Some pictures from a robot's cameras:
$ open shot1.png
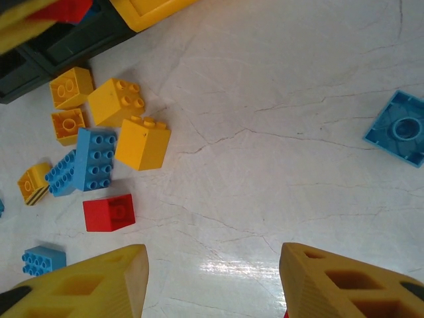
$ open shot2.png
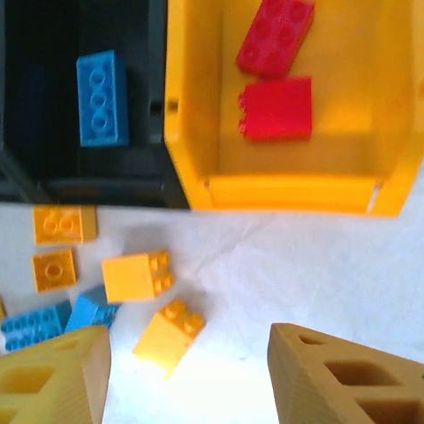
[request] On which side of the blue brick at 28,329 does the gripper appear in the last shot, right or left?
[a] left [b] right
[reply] b
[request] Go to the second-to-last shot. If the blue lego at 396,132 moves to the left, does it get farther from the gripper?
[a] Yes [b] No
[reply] b
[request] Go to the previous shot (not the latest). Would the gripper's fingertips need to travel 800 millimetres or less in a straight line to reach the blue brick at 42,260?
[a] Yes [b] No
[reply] a
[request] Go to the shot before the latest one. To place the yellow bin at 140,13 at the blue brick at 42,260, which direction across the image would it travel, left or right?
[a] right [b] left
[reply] b
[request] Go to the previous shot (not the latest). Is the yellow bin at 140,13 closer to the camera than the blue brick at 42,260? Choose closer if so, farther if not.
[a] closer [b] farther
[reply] a
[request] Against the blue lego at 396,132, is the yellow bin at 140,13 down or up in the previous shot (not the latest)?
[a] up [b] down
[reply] a
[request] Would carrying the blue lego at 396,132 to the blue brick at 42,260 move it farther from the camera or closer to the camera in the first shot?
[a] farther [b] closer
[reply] a
